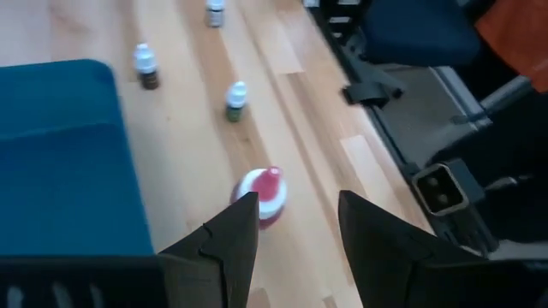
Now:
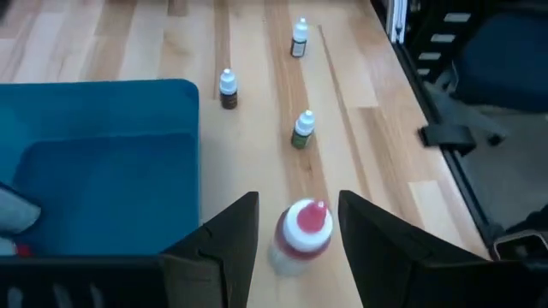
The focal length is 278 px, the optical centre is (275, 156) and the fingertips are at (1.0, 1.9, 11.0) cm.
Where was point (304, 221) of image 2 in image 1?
[260, 191]
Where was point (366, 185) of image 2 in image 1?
[304, 147]
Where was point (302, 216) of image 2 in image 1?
[257, 187]
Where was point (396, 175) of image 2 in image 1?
[329, 135]
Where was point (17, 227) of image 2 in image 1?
out of view
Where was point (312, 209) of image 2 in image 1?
[267, 177]
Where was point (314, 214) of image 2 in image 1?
[269, 182]
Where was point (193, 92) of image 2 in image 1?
[107, 74]
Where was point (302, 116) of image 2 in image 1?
[233, 88]
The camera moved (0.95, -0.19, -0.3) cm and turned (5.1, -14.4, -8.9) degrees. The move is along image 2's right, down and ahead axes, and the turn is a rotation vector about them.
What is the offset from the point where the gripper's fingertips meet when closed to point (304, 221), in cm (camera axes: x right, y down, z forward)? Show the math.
Same point in image 1: (260, 191)
Lens distortion: small
With the camera's turn undone = (260, 191) rotated by (-5.1, 14.4, 8.9) degrees = (323, 220)
Shift in x = 323 - 304 = 19 px
Pixels from centre = 323 - 275 = 48 px
Depth = (focal length * move right - pixels from centre * move ahead) / shift = (278 * 0.95 - 48 * (-0.3)) / 19 = (264.1 - (-14.4)) / 19 = 278.5 / 19 = 14.7 cm
Right of the camera = (x - centre x) * depth / focal length = (304 - 275) * 14.7 / 278 = 1.5 cm
Down from the camera = (y - centre y) * depth / focal length = (221 - 156) * 14.7 / 278 = 3.4 cm
Offset = (right, down, depth) - fingertips = (1.5, 3.4, 14.7) - (1.0, 1.9, 11.0) = (0.5, 1.5, 3.7) cm
Would closing now pinch that exact spot? no
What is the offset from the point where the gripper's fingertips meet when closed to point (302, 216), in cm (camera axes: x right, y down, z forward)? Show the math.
Same point in image 1: (257, 187)
Lens distortion: small
With the camera's turn undone = (257, 187) rotated by (-5.1, 14.4, 8.9) degrees = (321, 215)
Shift in x = 321 - 302 = 19 px
Pixels from centre = 321 - 275 = 46 px
Depth = (focal length * move right - pixels from centre * move ahead) / shift = (278 * 0.95 - 46 * (-0.3)) / 19 = (264.1 - (-13.8)) / 19 = 277.9 / 19 = 14.6 cm
Right of the camera = (x - centre x) * depth / focal length = (302 - 275) * 14.6 / 278 = 1.4 cm
Down from the camera = (y - centre y) * depth / focal length = (216 - 156) * 14.6 / 278 = 3.2 cm
Offset = (right, down, depth) - fingertips = (1.4, 3.2, 14.6) - (1.0, 1.9, 11.0) = (0.4, 1.3, 3.6) cm
Would closing now pinch that exact spot? no
